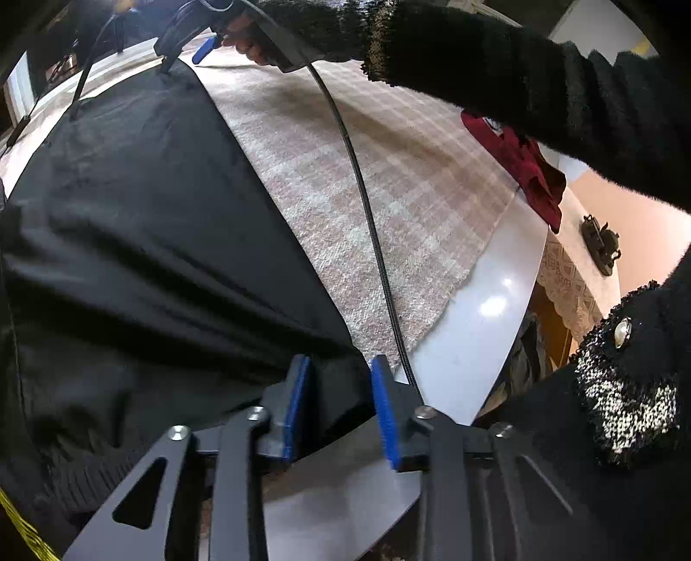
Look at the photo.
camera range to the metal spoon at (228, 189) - No metal spoon visible.
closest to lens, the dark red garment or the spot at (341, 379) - The spot at (341, 379).
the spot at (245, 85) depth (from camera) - 22.9 centimeters.
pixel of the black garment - (142, 241)
